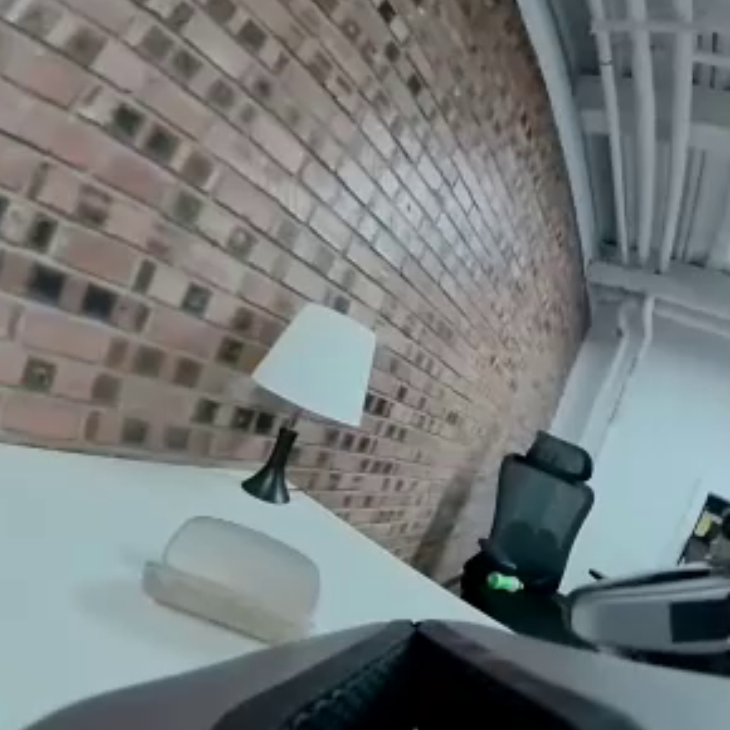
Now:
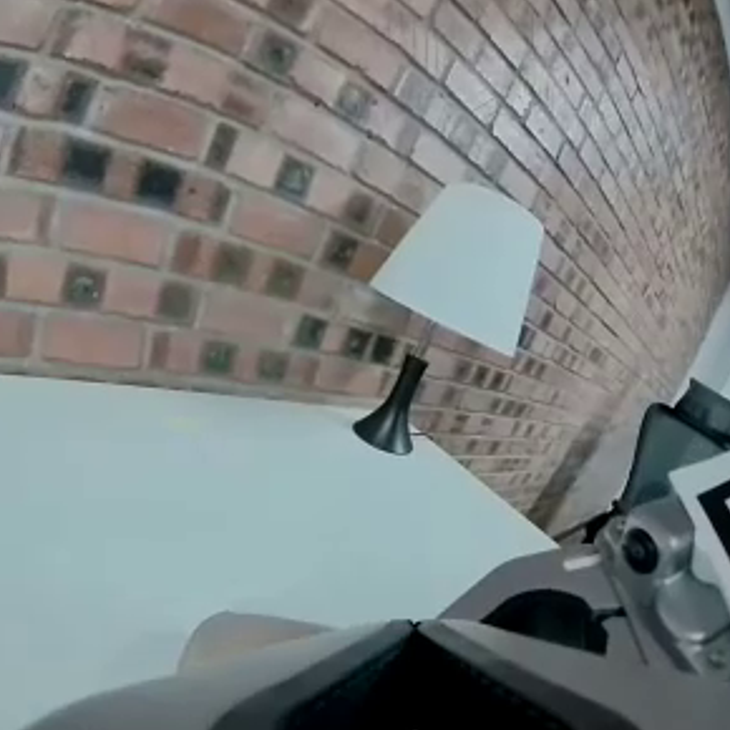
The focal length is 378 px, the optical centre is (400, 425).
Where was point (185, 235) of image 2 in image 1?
[115, 340]
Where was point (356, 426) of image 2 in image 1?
[244, 484]
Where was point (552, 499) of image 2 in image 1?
[434, 547]
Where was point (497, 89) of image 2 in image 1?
[350, 223]
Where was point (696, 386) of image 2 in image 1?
[543, 436]
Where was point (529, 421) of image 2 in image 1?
[398, 477]
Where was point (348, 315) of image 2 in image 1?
[236, 398]
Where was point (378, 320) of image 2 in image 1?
[259, 401]
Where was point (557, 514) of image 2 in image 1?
[441, 561]
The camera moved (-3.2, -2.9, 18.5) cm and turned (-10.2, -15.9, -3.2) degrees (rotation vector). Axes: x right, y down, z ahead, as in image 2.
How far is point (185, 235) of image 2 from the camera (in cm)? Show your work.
In image 1: (115, 340)
Lens distortion: too large to triangulate
Depth by eye ≈ 35.6 cm
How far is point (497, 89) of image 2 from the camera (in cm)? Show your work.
In image 1: (350, 223)
Lens distortion: too large to triangulate
Depth by eye ≈ 46.6 cm
